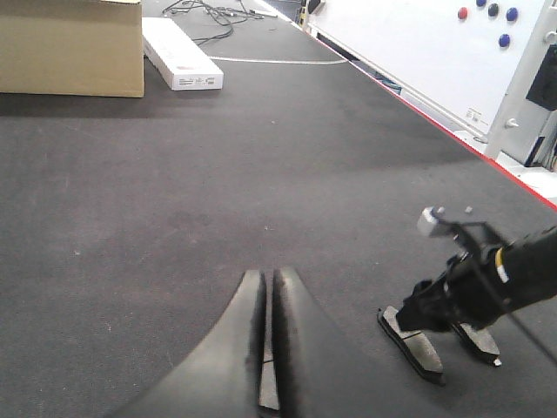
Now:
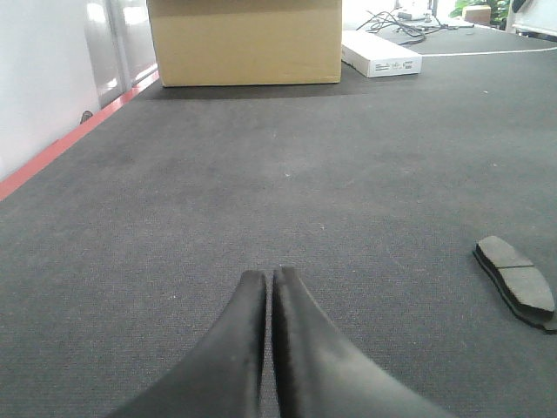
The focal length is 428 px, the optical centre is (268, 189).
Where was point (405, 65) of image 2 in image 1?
[207, 81]
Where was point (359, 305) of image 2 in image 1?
out of view
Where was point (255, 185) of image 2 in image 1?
[40, 271]
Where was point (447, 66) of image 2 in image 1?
[247, 80]
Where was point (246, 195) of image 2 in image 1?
[30, 288]
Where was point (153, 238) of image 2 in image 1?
out of view
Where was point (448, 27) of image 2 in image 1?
[255, 15]
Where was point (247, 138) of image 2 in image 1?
[34, 190]
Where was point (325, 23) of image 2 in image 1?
[125, 37]
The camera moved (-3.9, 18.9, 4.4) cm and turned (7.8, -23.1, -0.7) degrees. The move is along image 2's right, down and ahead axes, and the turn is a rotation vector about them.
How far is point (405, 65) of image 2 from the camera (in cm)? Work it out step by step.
In image 1: (207, 81)
Lens distortion: small
With the camera's turn undone = (207, 81) rotated by (-7.8, 23.1, 0.7) degrees = (383, 140)
Shift in y = 140 - 65 = 75 px
Pixels from centre = 140 - 189 = -49 px
Depth = (focal length * move down - pixels from centre * move ahead) / shift = (428 * 18.9 - (-49) * 4.4) / 75 = (8089.2 - (-215.6)) / 75 = 8304.8 / 75 = 110.7 cm
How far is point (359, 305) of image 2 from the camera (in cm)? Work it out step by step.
In image 1: out of view, so can't triangulate
Estimated depth ≈ 35.5 cm
